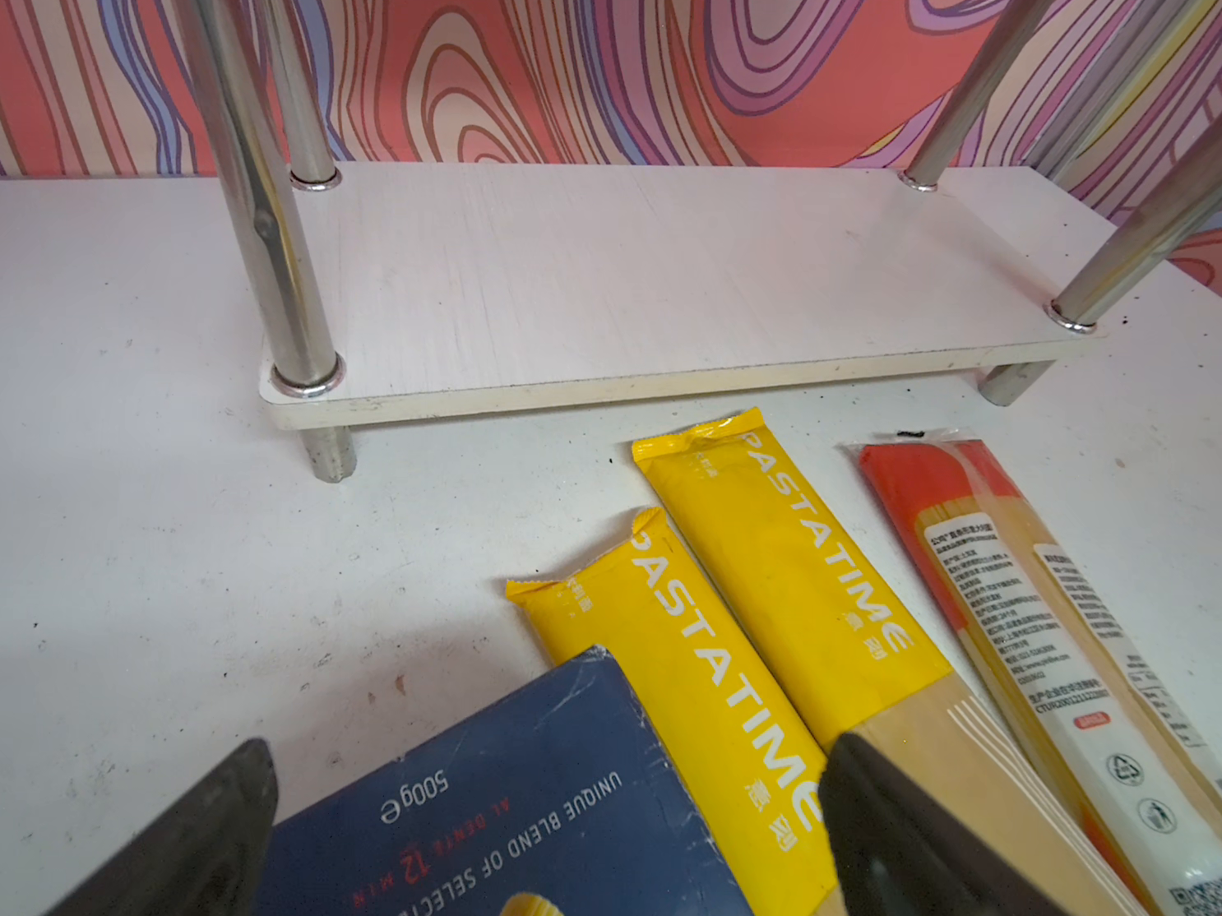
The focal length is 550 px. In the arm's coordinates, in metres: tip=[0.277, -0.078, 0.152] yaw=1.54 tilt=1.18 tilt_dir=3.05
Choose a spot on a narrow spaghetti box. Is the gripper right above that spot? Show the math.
Narrow spaghetti box: pixel (525, 843)
Spot straight below the gripper: (505, 846)
Gap right in the image ≈ 0.005 m
Gap up in the image ≈ 0.000 m
Image right, in the arm's axes = (cos(yaw), sin(yaw)) = (cos(1.54), sin(1.54)) = (0.031, 1.000)
Image up, in the arm's axes = (-sin(yaw), cos(yaw)) = (-1.000, 0.031)
Move = gap right × image right + gap up × image up = 0.005 × (0.031, 1.000) + 0.000 × (-1.000, 0.031) = (0.000, 0.005) m
Goal = tip + move = (0.277, -0.078) + (0.000, 0.005) = (0.277, -0.073) m
Distance to move = √(0.000² + 0.005²) = 0.005 m
Lined up (within 0.02 m)? 0.005 < 0.02, so yes
